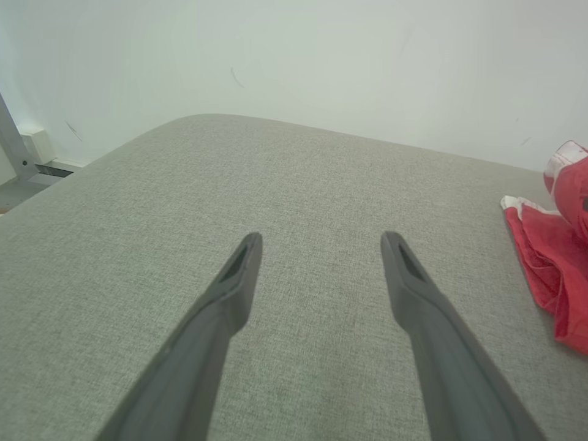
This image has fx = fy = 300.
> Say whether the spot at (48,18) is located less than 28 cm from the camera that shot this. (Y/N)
N
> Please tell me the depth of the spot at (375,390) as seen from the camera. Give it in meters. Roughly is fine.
0.16 m
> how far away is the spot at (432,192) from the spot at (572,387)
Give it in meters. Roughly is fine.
0.20 m
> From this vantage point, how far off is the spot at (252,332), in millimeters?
179 mm
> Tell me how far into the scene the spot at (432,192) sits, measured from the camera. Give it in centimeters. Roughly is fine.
30 cm
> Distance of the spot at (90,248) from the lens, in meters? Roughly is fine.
0.23 m
